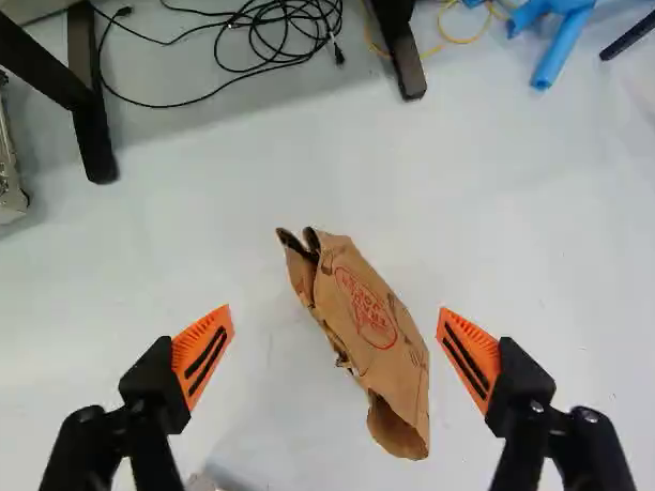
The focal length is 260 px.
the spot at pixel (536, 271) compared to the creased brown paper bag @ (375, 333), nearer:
the creased brown paper bag @ (375, 333)
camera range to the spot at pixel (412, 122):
75 centimeters
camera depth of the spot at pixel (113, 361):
65 centimeters
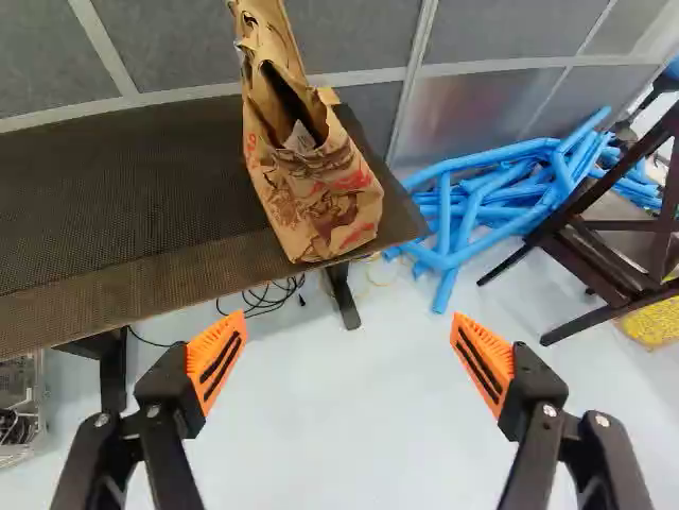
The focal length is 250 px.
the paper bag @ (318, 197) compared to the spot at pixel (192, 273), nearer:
the paper bag @ (318, 197)
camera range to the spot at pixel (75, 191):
51 centimeters
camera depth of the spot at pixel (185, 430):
11 centimeters
